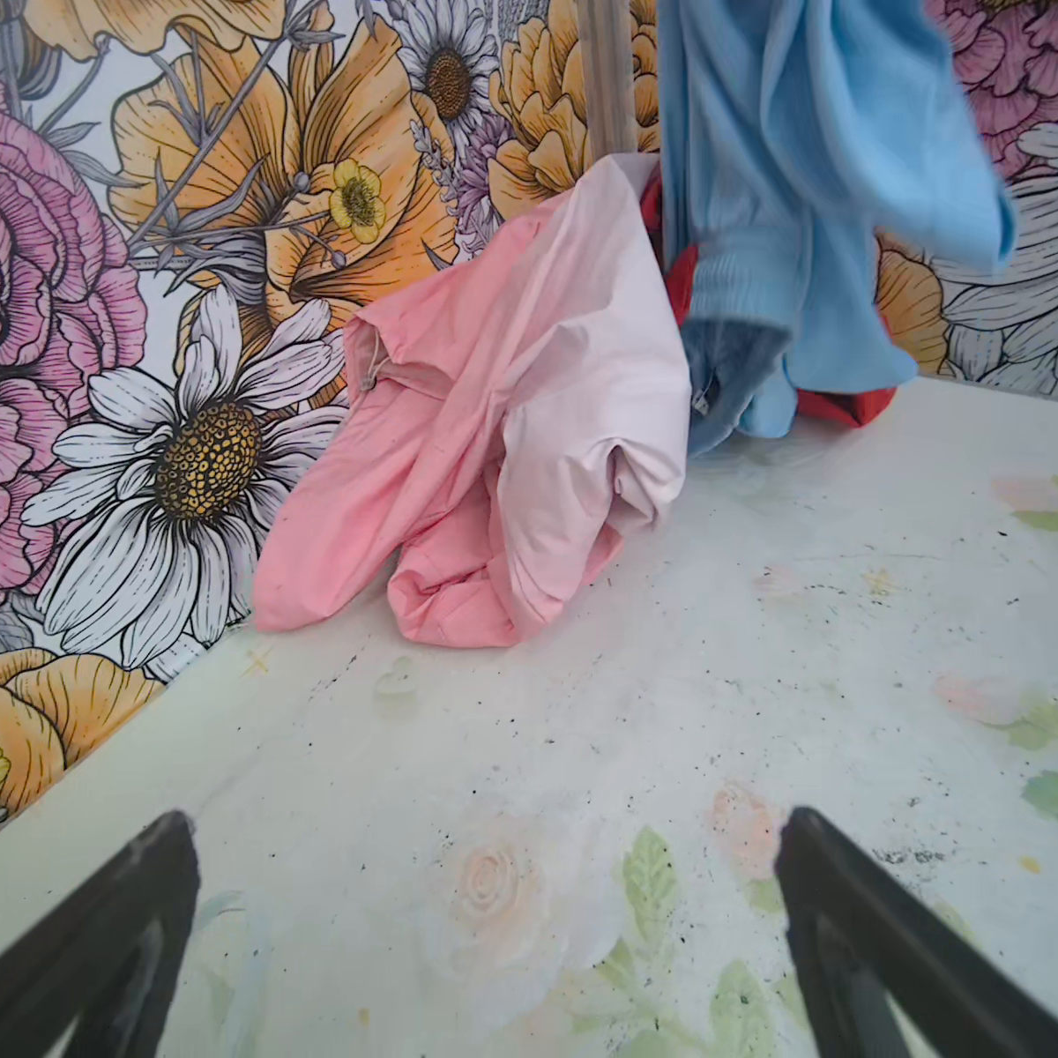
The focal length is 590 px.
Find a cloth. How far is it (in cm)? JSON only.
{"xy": [508, 450], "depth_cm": 45.0}
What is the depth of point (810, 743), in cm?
35.9
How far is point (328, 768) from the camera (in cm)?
42.6
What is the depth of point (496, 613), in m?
0.443
